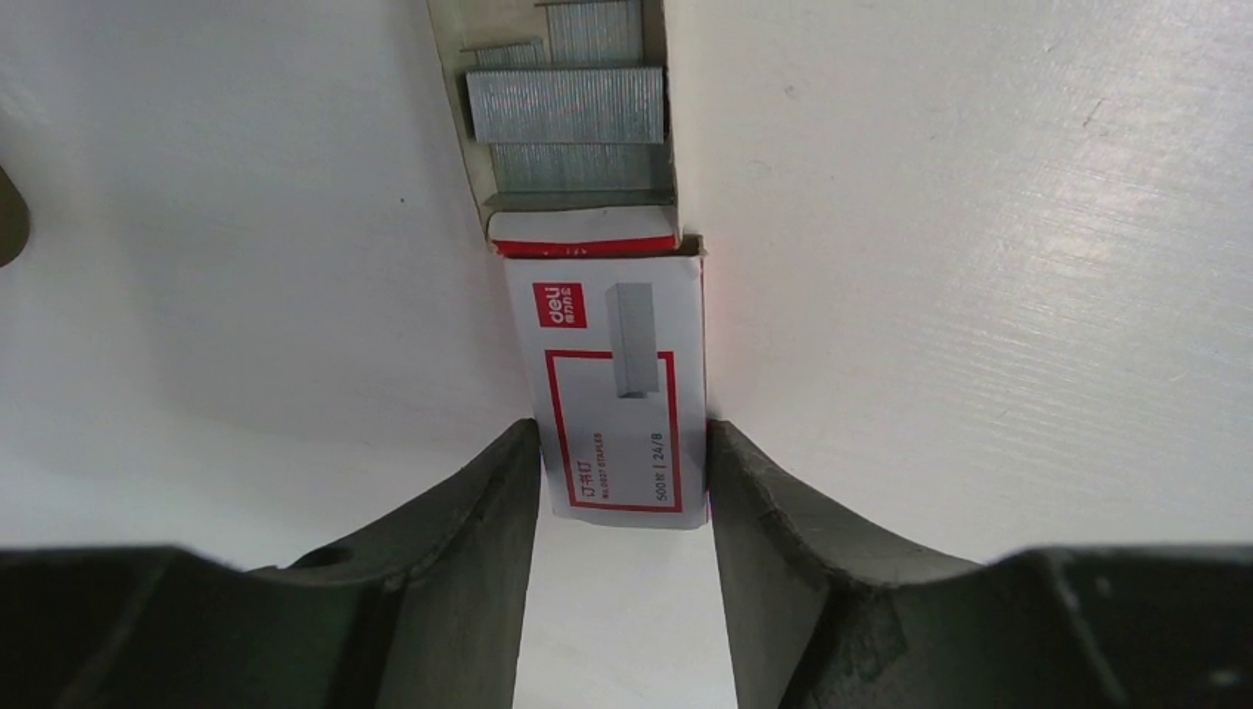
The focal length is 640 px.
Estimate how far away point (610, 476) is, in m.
0.14
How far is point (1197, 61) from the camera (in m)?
0.10
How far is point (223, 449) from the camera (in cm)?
18.6
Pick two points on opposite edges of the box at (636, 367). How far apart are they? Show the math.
Real size ≈ 3.6 cm
Opposite edges: (526, 372), (703, 365)
Apparent size = √((703 − 526)² + (372 − 365)²) = 177 px
